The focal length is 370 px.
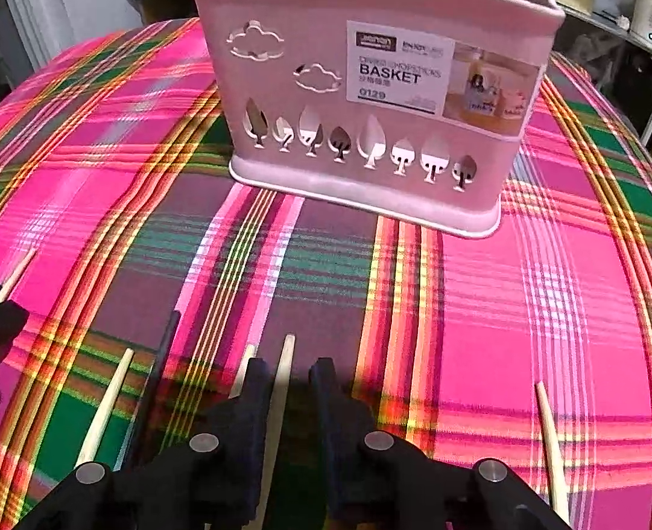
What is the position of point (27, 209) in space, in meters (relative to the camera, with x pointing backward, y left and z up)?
(-0.186, 0.196, 0.039)

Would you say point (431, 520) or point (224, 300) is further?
point (224, 300)

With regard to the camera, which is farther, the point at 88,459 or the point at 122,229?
the point at 122,229

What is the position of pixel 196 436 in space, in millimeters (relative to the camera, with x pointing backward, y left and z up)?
(-74, 28, -39)

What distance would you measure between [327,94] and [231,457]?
0.431 ft

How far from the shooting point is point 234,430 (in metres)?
0.080

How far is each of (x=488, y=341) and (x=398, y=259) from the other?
2.01 inches

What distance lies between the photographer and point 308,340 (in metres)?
0.134

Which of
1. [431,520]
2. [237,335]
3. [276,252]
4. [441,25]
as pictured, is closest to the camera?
[431,520]

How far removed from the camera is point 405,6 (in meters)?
0.099

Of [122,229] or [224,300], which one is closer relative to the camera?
[224,300]

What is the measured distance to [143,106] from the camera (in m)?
0.254

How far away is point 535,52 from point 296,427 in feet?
0.492

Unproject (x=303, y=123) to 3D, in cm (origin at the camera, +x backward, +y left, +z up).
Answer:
(-15.6, 0.9, 6.2)

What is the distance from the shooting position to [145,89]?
0.905 ft

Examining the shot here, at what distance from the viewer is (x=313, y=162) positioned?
171 millimetres

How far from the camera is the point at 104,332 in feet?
0.443

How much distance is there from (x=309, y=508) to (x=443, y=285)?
9.9 centimetres

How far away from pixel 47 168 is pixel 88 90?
0.471ft

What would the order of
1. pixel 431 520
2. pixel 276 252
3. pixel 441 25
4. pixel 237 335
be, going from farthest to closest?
pixel 276 252
pixel 237 335
pixel 441 25
pixel 431 520

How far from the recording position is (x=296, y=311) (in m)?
0.142

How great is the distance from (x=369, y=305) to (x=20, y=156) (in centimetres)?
31.1

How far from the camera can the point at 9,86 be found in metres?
1.390
